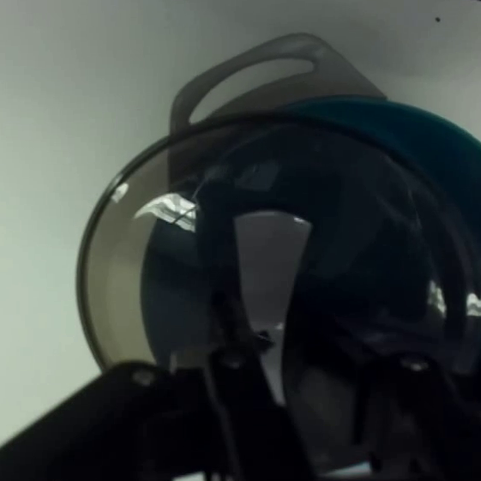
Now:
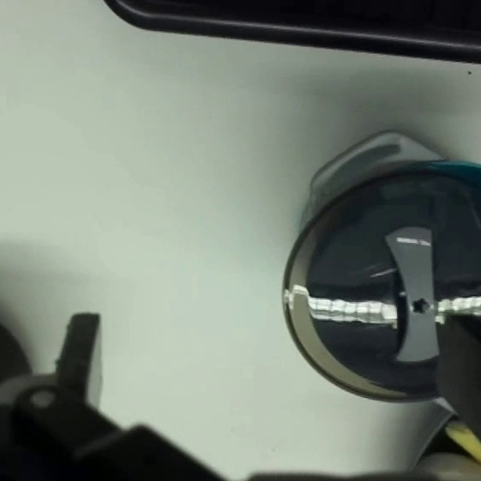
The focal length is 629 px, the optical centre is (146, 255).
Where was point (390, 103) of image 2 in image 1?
[322, 42]
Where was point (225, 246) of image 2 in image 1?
[70, 209]
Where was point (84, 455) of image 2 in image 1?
on the gripper
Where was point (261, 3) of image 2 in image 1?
out of view
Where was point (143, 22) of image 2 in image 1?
out of view
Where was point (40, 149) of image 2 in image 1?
out of view
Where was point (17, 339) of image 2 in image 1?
out of view
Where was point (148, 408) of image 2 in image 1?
out of view
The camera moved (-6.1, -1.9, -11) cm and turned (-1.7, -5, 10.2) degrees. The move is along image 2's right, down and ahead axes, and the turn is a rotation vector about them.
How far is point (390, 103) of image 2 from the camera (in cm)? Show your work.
Match in image 1: (322, 42)
Lens distortion: small
Corrected for the turn = (322, 42) rotated by (1.7, 5, -10.2) degrees = (341, -19)
Disparity in y = -19 − 103 = -122 px
Pixels from centre = -19 − 255 = -274 px
Depth = (focal length × move down − pixels from centre × move ahead) ÷ disparity = (629 × (-1.9) − (-274) × (-11)) ÷ (-122) = (-1195.1 − 3014) ÷ (-122) = -4209.1 ÷ (-122) = 34.5 cm
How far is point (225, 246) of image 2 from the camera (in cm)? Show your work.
Match in image 1: (70, 209)
Lens distortion: small
Corrected for the turn = (70, 209) rotated by (1.7, 5, -10.2) degrees = (116, 200)
Disparity in x = 116 − 225 = -109 px
Pixels from centre = 116 − 146 = -30 px
Depth = (focal length × move right − pixels from centre × move ahead) ÷ disparity = (629 × (-6.1) − (-30) × (-11)) ÷ (-109) = (-3836.9 − 330) ÷ (-109) = -4166.9 ÷ (-109) = 38.2 cm
